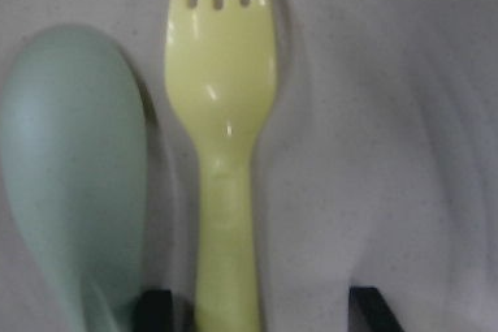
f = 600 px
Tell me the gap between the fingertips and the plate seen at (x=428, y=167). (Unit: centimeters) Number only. 6.1
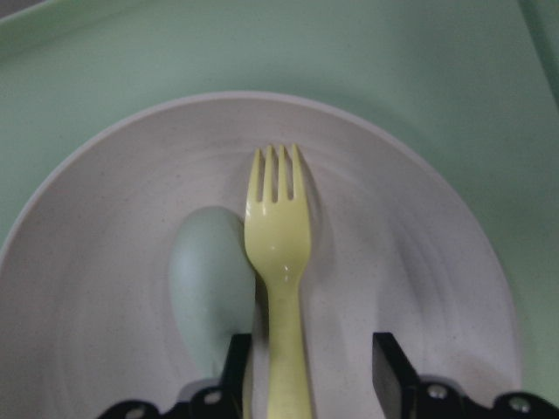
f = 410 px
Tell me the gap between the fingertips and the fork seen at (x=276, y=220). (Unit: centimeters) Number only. 5.6
